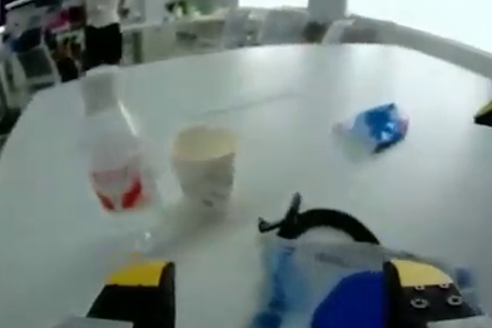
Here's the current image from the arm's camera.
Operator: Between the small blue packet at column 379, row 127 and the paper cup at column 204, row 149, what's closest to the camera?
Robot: Pretty sure it's the paper cup.
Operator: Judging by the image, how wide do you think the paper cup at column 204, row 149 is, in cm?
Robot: I'd estimate 6.0 cm.
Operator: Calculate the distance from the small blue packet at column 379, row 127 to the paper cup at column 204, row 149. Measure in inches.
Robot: Roughly 13.1 in.
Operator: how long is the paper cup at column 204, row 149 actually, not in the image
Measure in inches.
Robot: Approximately 3.6 in.
